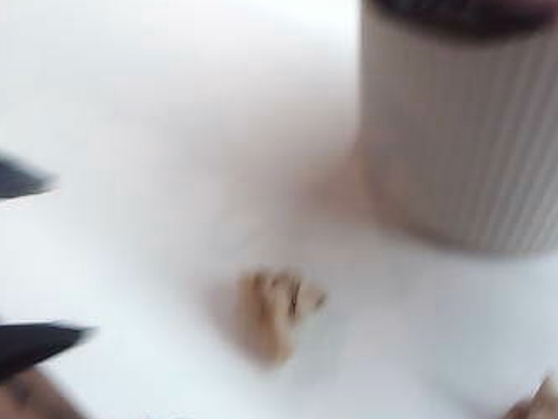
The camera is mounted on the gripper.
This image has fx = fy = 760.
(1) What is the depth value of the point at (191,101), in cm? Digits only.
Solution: 64.6
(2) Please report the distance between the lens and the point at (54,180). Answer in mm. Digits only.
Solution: 598
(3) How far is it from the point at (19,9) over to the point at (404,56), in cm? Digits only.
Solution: 46.2
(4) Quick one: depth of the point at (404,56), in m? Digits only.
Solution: 0.422
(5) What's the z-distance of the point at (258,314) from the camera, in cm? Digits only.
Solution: 50.1
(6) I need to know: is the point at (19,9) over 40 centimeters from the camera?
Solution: yes
